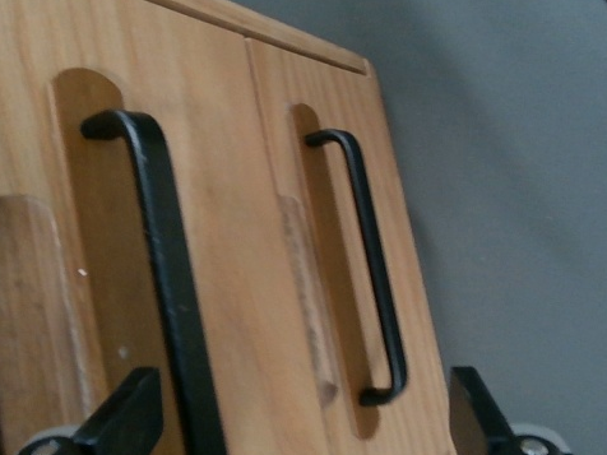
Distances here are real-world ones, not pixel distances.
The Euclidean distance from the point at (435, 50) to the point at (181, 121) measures 9.4 inches.
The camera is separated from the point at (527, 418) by 14.5 inches.
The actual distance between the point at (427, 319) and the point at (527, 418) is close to 4.1 inches.
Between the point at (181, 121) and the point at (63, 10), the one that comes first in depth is the point at (63, 10).
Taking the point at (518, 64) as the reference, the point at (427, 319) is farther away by 2.1 inches.
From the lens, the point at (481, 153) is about 14.4 inches away.
